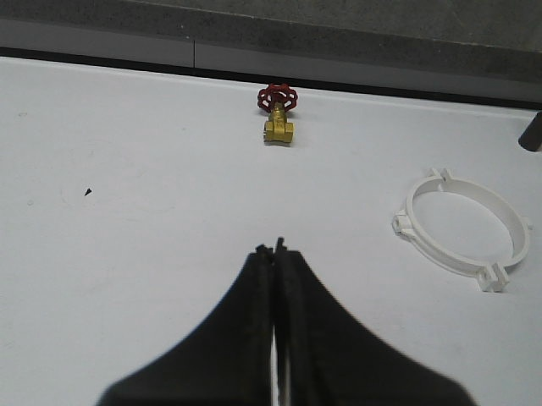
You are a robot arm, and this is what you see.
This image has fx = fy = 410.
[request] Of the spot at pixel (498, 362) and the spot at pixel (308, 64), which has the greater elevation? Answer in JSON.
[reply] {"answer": "spot at pixel (308, 64)"}
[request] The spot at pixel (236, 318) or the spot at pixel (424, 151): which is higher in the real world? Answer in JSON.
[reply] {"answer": "spot at pixel (236, 318)"}
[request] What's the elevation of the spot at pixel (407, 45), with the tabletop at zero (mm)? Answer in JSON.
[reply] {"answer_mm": 81}
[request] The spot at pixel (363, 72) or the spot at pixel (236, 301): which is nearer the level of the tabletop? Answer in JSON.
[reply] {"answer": "spot at pixel (363, 72)"}
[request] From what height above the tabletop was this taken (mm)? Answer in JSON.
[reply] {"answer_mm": 332}
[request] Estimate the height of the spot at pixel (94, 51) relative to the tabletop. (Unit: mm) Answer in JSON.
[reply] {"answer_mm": 17}
